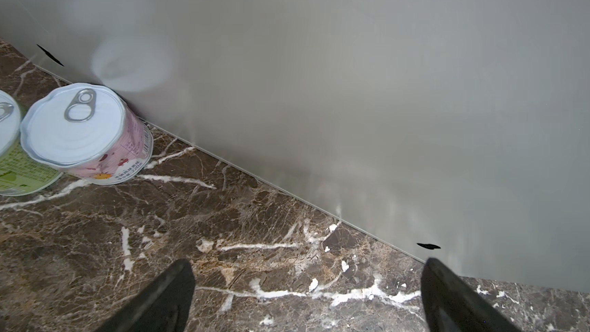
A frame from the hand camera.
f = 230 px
For a straight-on approach to the pink-labelled can located at x=84, y=134, shift the end effector 7 inches to the left and 0 inches up.
To be level with the pink-labelled can located at x=84, y=134, the gripper must still advance 5 inches.
